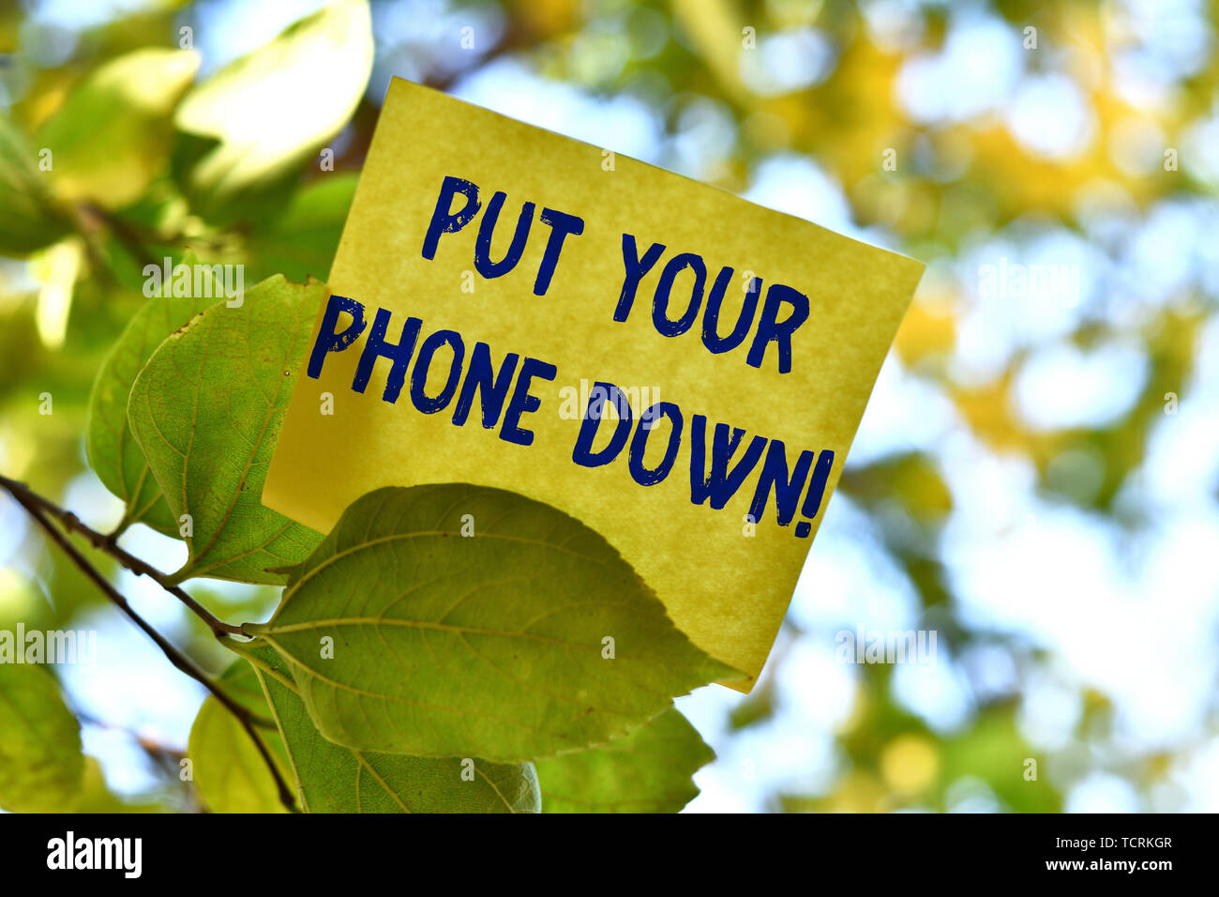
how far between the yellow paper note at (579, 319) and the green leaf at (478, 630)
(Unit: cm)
The segment joining the yellow paper note at (579, 319) and the green leaf at (478, 630) has a length of 4.8 cm.
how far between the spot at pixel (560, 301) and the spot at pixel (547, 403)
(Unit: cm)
The segment joining the spot at pixel (560, 301) and the spot at pixel (547, 403) has a length of 1.5 cm.
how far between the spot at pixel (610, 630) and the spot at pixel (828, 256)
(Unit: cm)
The segment joining the spot at pixel (610, 630) and the spot at pixel (828, 256) has a length of 6.5 cm.
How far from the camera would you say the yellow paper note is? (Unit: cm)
The yellow paper note lies at roughly 18.7 cm from the camera.
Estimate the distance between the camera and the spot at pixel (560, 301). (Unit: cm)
The camera sees the spot at pixel (560, 301) at a depth of 18.7 cm.
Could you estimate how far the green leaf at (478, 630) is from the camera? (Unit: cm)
As far as I can tell, the green leaf at (478, 630) is 17.0 cm from the camera.
